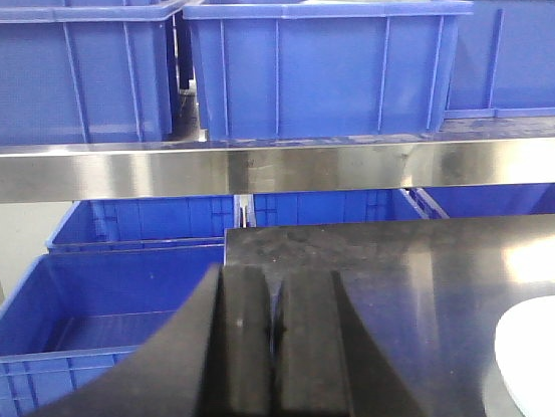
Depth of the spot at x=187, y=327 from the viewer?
3 inches
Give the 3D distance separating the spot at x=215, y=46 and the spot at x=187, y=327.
22 inches
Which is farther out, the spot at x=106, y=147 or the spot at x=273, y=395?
the spot at x=106, y=147
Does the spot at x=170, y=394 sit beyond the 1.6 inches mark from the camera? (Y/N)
Y
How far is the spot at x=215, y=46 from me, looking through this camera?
23 inches
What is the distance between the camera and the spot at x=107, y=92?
23 inches
